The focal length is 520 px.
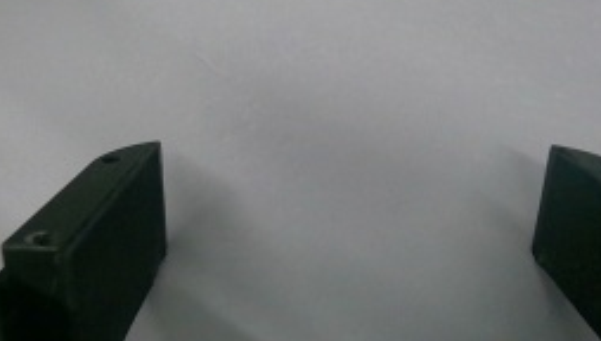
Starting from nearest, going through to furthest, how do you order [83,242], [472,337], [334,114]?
[83,242], [472,337], [334,114]

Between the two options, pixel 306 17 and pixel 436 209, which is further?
pixel 306 17

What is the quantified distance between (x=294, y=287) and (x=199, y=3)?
0.254ft

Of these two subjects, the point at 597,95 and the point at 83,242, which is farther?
the point at 597,95

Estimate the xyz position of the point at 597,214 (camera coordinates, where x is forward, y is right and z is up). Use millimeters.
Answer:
(72, 41, -6)

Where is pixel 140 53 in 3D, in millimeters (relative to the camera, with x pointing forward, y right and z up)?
(125, -39, 29)

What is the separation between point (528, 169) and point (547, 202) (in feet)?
0.094

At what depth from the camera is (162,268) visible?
10.2 centimetres

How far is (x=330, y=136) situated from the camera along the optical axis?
0.378ft

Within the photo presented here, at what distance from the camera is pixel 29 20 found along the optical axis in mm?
130

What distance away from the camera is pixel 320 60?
12.4 centimetres

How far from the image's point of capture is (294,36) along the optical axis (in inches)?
5.02

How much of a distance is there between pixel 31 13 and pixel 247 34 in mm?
57

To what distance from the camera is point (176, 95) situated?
0.392ft

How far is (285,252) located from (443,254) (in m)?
0.031

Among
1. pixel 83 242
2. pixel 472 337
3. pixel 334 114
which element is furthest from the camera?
pixel 334 114

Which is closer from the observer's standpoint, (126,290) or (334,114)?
(126,290)

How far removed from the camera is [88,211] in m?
0.067

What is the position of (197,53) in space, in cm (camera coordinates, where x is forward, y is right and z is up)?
(12.5, -2.5, 2.9)

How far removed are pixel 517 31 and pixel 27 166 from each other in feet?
0.396

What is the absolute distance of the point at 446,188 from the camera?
0.110 metres

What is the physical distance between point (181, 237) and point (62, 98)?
0.046m

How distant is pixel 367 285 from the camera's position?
10.1 centimetres
